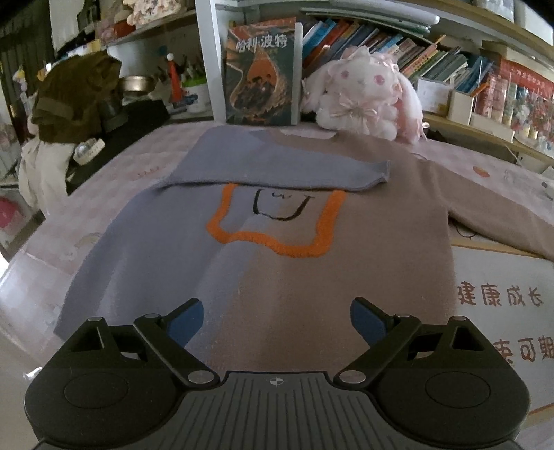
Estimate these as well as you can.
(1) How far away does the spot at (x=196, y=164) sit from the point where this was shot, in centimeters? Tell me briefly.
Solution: 36.0 cm.
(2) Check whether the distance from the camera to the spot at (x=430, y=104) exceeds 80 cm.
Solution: No.
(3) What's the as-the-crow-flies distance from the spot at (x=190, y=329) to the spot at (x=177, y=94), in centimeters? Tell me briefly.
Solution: Close to 65.7 cm.
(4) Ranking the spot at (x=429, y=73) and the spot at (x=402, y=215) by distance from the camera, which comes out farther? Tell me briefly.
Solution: The spot at (x=429, y=73) is deeper.
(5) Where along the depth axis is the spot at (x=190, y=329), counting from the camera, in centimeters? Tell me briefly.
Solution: Somewhere near 10.9 cm.
